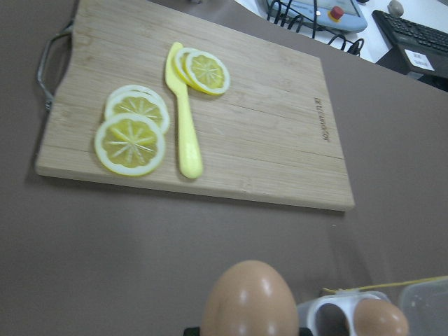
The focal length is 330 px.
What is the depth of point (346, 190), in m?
0.385
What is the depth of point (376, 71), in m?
0.578
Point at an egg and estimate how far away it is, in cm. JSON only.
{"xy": [250, 302], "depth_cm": 14.3}
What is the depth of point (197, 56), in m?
0.365
